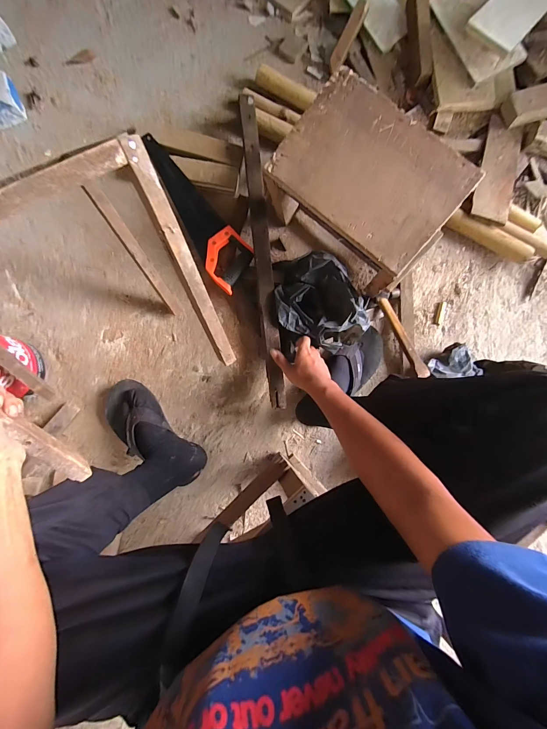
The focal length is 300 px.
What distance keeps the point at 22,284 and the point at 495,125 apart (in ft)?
4.122

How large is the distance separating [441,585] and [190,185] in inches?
33.73

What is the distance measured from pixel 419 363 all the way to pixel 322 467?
1.106 ft

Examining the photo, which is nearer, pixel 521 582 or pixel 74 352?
pixel 521 582

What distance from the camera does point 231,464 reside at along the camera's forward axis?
736 millimetres

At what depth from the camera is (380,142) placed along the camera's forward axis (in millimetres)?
544

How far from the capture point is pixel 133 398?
2.130 ft

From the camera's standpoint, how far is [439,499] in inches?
12.20

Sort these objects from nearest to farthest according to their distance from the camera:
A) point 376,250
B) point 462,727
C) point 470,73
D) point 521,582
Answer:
point 462,727
point 521,582
point 376,250
point 470,73

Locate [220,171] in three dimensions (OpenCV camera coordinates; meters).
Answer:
(-0.131, -0.478, 0.754)

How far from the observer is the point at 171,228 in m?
0.384

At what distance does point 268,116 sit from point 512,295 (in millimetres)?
797

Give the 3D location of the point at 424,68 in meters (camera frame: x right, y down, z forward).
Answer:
(0.386, -0.757, 0.778)

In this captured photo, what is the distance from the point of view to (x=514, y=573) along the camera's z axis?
0.225 metres

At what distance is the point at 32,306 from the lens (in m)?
0.720

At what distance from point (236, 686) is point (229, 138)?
3.348 ft

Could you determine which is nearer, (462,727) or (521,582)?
(462,727)

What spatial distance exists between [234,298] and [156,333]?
20.6 cm

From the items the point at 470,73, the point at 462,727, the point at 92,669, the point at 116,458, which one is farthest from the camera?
the point at 470,73

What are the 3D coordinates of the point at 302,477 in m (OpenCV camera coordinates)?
(0.066, 0.259, 0.698)

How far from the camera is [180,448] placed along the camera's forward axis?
62.3cm

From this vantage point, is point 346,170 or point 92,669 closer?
point 92,669

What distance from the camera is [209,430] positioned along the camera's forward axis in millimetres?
735
